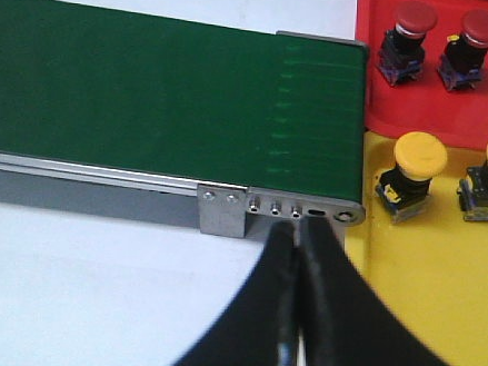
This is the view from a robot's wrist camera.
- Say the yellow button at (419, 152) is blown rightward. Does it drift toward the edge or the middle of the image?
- the edge
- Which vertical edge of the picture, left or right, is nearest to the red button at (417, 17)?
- right
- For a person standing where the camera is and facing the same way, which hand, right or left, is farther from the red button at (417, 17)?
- left
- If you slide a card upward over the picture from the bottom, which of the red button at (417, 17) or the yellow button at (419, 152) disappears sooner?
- the yellow button
